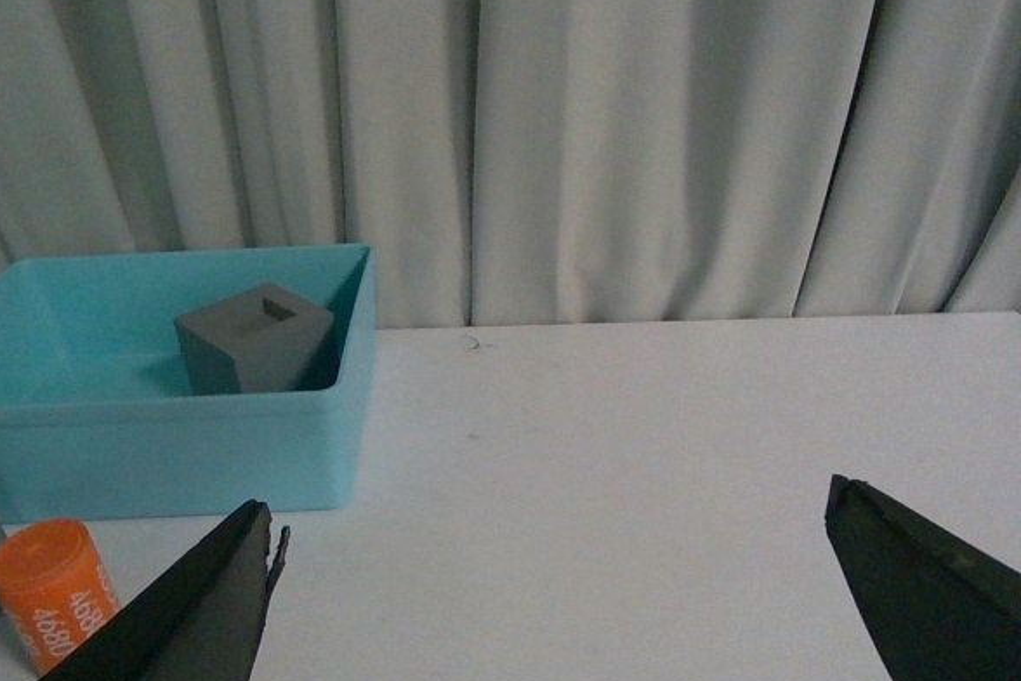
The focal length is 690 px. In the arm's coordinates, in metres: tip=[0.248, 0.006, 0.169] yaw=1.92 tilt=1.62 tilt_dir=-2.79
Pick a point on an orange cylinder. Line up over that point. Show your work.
Orange cylinder: at (46, 575)
Where the gripper would land: below the picture
Error right in the picture ≈ -0.215 m
Error up in the picture ≈ 0.160 m
Picture right, in the arm's axes = (cos(yaw), sin(yaw)) = (cos(1.92), sin(1.92)) = (-0.342, 0.940)
Picture up, in the arm's axes = (-sin(yaw), cos(yaw)) = (-0.940, -0.342)
Move = error right × picture right + error up × picture up = -0.215 × (-0.342, 0.940) + 0.160 × (-0.940, -0.342) = (-0.077, -0.257) m
New position = tip + move = (0.248, 0.006) + (-0.077, -0.257) = (0.171, -0.251) m
Length of the move = √((-0.077)² + (-0.257)²) = 0.268 m
Lined up before the move (within 0.02 m)? 0.268 ≥ 0.02, so no
